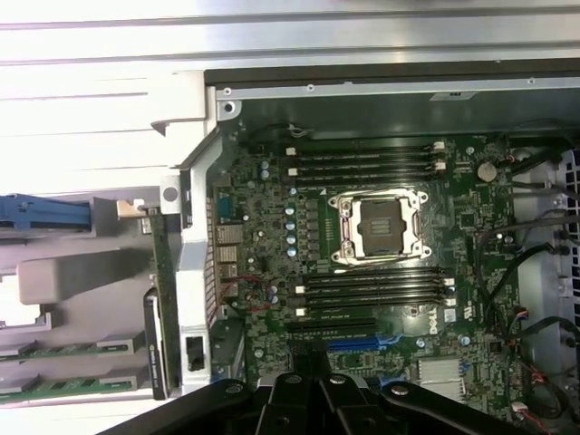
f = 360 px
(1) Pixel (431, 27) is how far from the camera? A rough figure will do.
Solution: ~39 cm.
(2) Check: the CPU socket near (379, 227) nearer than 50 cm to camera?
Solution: Yes.
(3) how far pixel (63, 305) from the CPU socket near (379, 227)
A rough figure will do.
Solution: ~33 cm.
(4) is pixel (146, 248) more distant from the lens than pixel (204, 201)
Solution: Yes.
